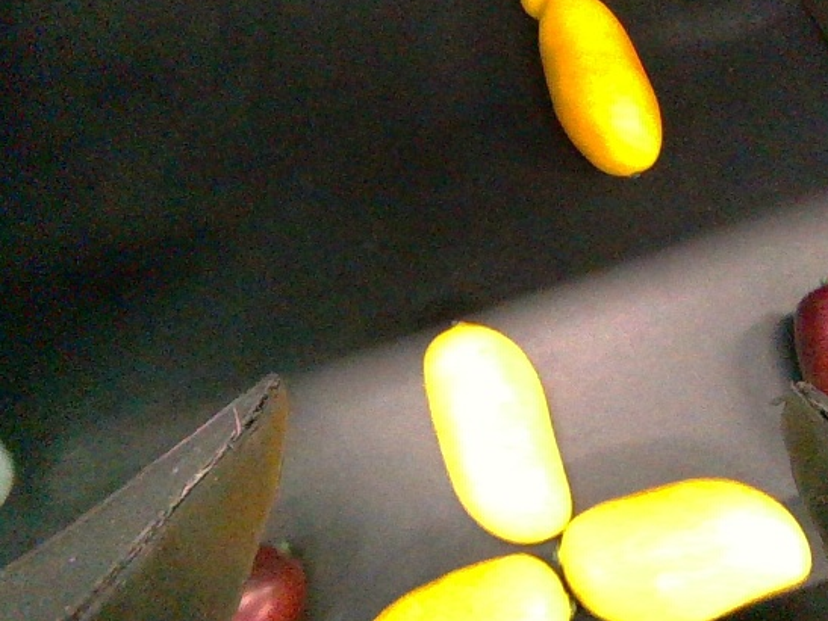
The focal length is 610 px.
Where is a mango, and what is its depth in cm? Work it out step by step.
Position in the image: (495, 429)
Endpoints: (466, 322), (524, 543)
Size in pixels = √((524 - 466)² + (543 - 322)²) = 228 px
True size ≈ 11.3 cm
Depth = focal length × true size / size in pixels = 610 × 11.3 / 228 = 30.2 cm
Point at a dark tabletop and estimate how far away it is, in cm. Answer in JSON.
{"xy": [227, 123], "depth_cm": 41.3}
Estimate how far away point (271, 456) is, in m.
0.093
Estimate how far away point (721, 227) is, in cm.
36.6
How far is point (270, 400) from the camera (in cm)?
9.1
